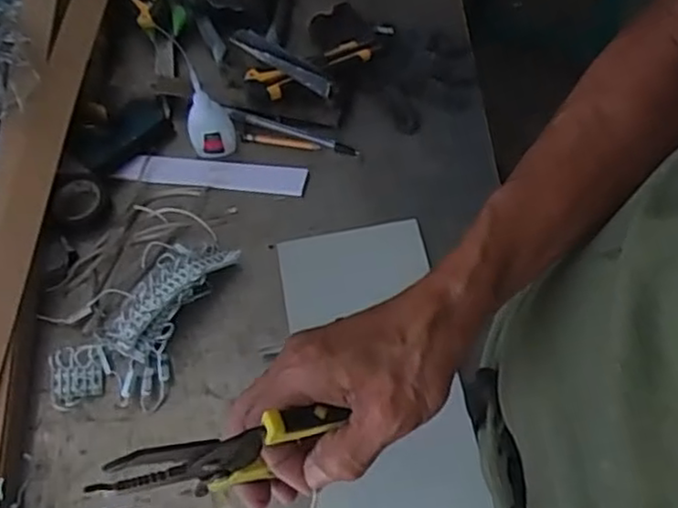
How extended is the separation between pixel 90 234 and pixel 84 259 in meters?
0.037

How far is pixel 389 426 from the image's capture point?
0.318 metres

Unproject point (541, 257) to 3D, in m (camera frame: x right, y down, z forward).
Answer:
(0.107, 0.002, 0.364)

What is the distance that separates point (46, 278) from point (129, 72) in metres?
0.250

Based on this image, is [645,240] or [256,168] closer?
[645,240]

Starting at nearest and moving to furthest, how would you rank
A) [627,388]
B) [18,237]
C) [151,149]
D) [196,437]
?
[627,388], [196,437], [18,237], [151,149]

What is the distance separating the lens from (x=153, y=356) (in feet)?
2.011

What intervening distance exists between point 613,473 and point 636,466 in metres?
0.012

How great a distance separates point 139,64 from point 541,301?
573mm

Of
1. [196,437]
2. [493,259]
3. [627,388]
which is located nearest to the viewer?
[627,388]

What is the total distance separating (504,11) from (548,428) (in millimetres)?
1755

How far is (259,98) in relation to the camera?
73.4 cm

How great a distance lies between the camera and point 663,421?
292mm

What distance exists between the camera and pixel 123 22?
2.613 ft

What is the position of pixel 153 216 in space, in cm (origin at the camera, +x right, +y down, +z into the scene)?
(-18.5, -3.8, 68.3)

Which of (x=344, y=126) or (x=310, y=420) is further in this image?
(x=344, y=126)

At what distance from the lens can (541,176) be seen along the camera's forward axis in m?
0.366

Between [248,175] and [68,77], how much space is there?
225 mm

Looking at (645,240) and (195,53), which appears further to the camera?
(195,53)

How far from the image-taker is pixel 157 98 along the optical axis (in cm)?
75.3

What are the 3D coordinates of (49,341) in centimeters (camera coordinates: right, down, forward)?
(-26.4, 8.0, 62.7)

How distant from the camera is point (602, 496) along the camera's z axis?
30.7cm

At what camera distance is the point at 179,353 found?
0.622m
